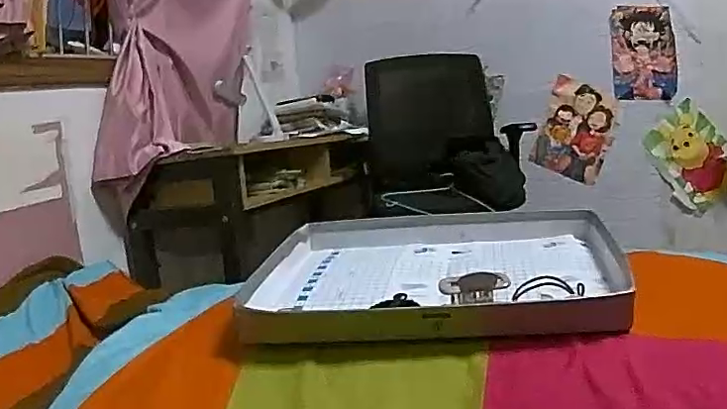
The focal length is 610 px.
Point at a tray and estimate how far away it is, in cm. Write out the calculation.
Pixel: (316, 290)
Edge pixels: (244, 284), (628, 270)
Size in the image = √((628 − 244)² + (284 − 270)²) = 384 px
Actual size ≈ 36.2 cm
Depth = focal length × actual size ÷ size in the image = 610 × 36.2 ÷ 384 = 57.5 cm
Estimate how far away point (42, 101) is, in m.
1.186
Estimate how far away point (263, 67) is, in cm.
219.7
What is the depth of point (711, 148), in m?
2.041
